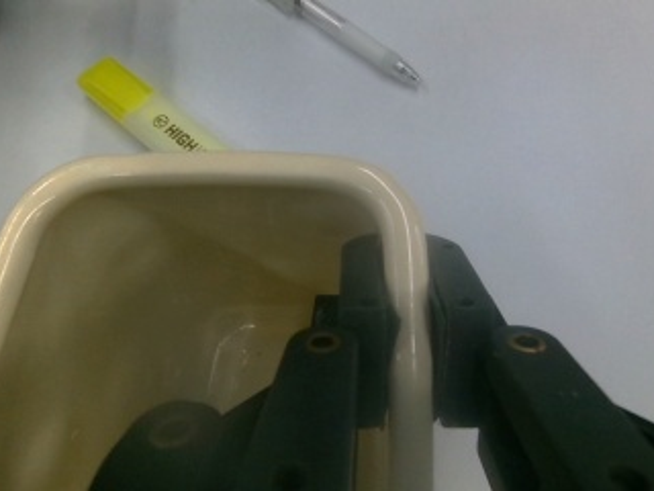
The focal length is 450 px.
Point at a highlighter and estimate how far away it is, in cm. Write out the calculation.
Pixel: (158, 123)
Edge pixels: (135, 134), (163, 99)
Size in the image = √((163 − 135)² + (134 − 99)²) = 45 px
True size ≈ 2.2 cm
Distance from the camera = focal length × true size / size in the image = 450 × 2.2 / 45 = 22.0 cm
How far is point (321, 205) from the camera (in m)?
0.084
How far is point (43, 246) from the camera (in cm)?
7.7
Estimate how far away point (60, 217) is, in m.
0.078
